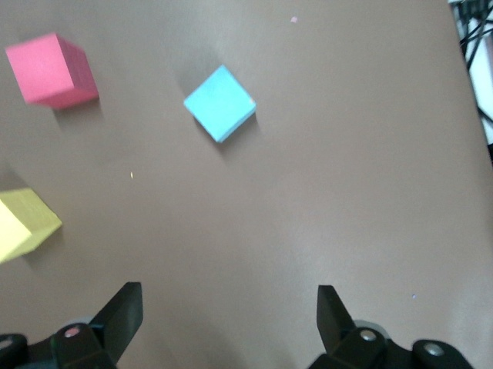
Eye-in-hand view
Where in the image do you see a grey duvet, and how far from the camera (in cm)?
I don't see a grey duvet.
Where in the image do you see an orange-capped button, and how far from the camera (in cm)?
I don't see an orange-capped button.
